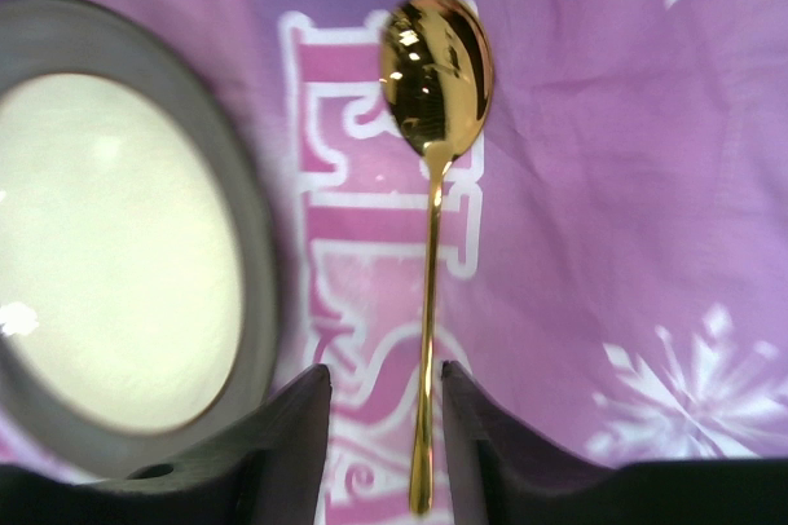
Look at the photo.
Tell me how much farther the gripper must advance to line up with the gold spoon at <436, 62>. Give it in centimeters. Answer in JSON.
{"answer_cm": 7.9}
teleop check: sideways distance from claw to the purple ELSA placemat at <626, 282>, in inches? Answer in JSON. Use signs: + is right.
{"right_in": 3.2}
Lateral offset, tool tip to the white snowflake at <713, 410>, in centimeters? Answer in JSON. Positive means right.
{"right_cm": 11.2}
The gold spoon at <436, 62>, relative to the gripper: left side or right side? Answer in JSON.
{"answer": "right"}
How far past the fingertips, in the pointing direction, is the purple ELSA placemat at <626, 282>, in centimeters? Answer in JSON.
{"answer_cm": 3.6}
